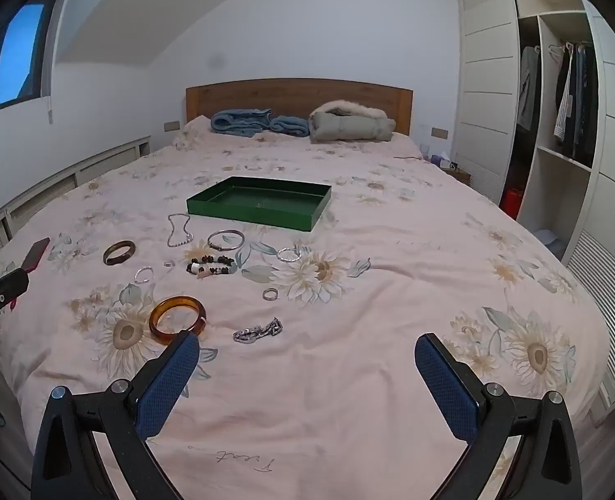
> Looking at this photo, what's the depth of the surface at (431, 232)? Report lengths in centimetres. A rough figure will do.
Depth: 51 cm.
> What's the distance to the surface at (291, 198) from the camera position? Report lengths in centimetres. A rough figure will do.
It's 65 cm away.
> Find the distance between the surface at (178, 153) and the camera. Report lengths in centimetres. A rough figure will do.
Around 134 cm.
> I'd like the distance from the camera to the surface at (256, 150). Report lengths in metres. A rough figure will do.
I'd say 1.28 m.
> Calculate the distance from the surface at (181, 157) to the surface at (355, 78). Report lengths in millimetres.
Somewhere around 1441 mm.
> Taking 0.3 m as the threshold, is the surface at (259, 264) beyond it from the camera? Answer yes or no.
yes
